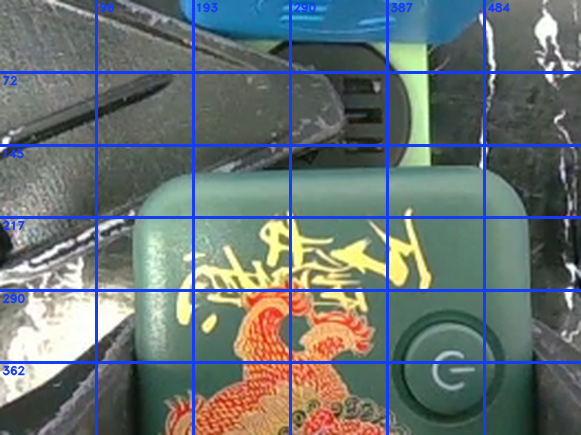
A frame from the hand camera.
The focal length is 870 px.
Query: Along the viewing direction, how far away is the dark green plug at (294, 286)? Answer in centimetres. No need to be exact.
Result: Roughly 12 cm
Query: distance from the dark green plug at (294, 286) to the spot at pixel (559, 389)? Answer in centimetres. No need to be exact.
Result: Roughly 4 cm
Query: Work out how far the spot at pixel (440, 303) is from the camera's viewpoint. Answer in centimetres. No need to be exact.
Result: Roughly 12 cm
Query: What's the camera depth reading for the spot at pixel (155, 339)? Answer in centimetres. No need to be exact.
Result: Roughly 12 cm
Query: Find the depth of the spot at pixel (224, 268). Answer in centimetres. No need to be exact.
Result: Roughly 12 cm
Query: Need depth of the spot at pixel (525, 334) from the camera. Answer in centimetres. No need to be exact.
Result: Roughly 12 cm
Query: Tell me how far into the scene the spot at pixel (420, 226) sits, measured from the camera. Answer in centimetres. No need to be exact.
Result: Roughly 12 cm
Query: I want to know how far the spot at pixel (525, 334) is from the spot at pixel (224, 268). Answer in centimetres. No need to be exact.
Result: Roughly 4 cm
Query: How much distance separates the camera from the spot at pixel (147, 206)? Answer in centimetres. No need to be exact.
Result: Roughly 12 cm
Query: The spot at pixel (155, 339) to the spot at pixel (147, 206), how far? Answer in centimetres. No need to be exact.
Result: Roughly 2 cm
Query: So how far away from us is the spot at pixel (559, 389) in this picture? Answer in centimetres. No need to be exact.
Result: Roughly 11 cm
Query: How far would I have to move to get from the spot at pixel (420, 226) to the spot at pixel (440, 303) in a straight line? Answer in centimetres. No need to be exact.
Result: Roughly 1 cm
